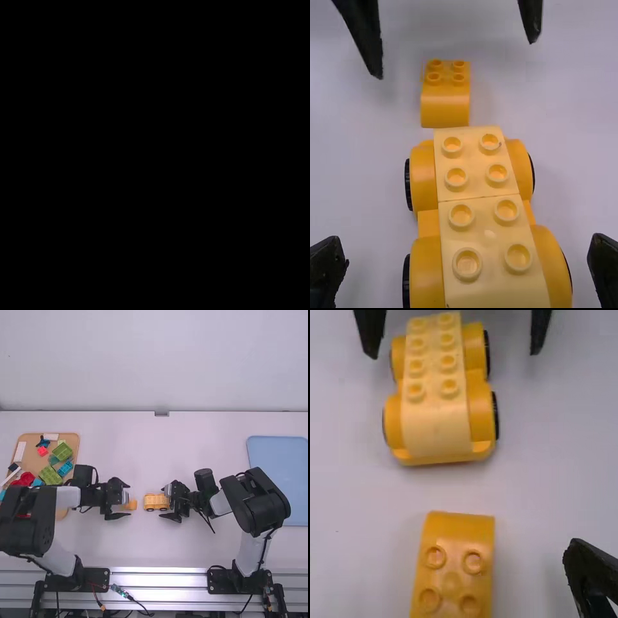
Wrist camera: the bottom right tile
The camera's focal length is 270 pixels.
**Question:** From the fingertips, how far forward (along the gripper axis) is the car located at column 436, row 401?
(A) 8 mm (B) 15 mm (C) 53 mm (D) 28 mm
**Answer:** C

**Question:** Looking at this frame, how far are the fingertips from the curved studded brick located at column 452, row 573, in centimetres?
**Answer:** 1.8 cm

